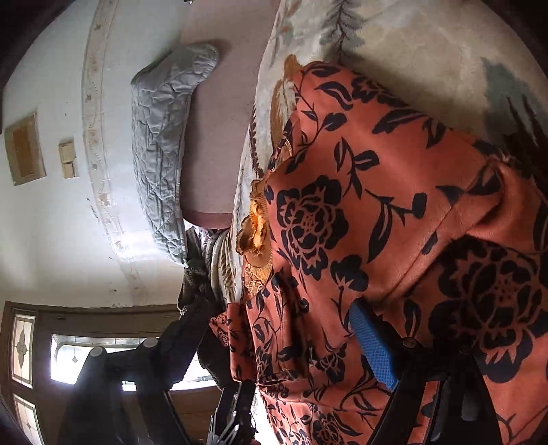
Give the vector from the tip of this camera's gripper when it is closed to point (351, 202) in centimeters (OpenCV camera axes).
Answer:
(4.7, -6.2, 0.2)

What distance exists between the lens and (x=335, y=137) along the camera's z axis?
5.63 inches

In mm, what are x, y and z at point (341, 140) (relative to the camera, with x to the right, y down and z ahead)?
(47, -74, 137)

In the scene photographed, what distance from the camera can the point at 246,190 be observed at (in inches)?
16.09

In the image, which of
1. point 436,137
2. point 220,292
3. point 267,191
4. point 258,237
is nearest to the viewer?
point 436,137

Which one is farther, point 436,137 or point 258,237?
point 258,237

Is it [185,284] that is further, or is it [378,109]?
[185,284]

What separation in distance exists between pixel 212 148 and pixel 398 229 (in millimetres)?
486

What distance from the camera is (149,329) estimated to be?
1121 millimetres

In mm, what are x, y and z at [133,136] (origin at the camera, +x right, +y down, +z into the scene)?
(-466, -340, 500)

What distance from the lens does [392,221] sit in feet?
0.323

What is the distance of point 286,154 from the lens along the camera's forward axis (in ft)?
0.734

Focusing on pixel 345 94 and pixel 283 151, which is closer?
pixel 345 94

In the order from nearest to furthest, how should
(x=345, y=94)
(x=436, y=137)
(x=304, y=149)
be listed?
1. (x=436, y=137)
2. (x=345, y=94)
3. (x=304, y=149)

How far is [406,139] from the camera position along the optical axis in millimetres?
80

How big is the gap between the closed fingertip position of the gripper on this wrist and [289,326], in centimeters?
9.9

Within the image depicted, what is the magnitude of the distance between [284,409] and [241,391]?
13.8 cm

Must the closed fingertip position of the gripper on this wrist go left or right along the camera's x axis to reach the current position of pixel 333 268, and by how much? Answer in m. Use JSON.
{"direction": "right", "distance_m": 0.035}

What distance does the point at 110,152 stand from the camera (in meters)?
0.581

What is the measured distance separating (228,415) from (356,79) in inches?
16.28

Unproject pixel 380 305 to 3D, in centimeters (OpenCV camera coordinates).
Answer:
(5.9, 3.7, 10.5)

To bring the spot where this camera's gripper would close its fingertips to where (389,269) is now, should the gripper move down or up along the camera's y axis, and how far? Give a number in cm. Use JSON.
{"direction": "up", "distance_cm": 2.2}

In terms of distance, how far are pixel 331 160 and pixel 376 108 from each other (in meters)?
0.060

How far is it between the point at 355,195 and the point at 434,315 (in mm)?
87

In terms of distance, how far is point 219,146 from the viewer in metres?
0.466

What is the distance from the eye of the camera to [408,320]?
8.9 centimetres

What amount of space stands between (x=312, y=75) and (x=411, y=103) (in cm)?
8.8
